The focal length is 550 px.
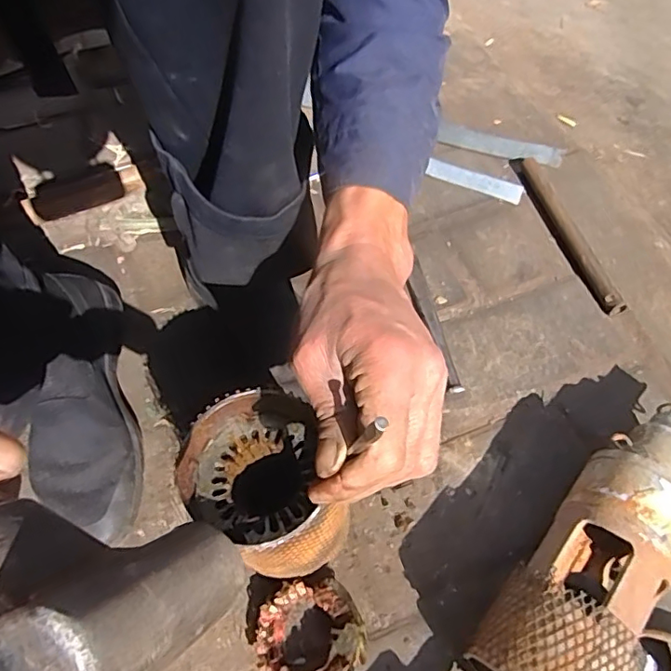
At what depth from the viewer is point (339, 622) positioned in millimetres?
421

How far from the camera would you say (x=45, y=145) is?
2.586 ft

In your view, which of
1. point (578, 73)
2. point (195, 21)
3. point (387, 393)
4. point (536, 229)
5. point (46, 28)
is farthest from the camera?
point (578, 73)

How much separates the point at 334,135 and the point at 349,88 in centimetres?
3.1

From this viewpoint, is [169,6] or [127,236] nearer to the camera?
[169,6]

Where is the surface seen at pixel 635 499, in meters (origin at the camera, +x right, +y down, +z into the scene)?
(0.226, 0.124, 0.403)

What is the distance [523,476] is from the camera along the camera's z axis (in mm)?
509

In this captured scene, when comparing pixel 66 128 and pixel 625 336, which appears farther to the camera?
pixel 66 128

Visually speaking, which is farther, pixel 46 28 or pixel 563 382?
pixel 563 382

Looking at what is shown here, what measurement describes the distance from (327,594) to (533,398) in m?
0.28

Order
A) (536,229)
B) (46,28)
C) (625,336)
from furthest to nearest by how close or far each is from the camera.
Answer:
(536,229) → (625,336) → (46,28)

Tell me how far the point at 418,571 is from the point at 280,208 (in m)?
0.33

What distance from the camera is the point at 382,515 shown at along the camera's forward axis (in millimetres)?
497

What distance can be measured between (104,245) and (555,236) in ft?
1.81

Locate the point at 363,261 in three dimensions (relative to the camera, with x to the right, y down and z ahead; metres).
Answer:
(0.015, -0.041, 0.300)

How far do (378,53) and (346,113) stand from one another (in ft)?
0.14

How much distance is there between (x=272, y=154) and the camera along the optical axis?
315 millimetres

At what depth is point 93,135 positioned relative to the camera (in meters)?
0.81

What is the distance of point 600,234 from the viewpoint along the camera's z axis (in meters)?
0.68

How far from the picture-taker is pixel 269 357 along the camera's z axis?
546 millimetres

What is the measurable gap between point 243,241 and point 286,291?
0.647ft

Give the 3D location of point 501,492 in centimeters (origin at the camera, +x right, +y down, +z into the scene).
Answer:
(15.4, 14.7, 50.2)

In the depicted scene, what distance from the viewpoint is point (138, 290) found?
0.65 m
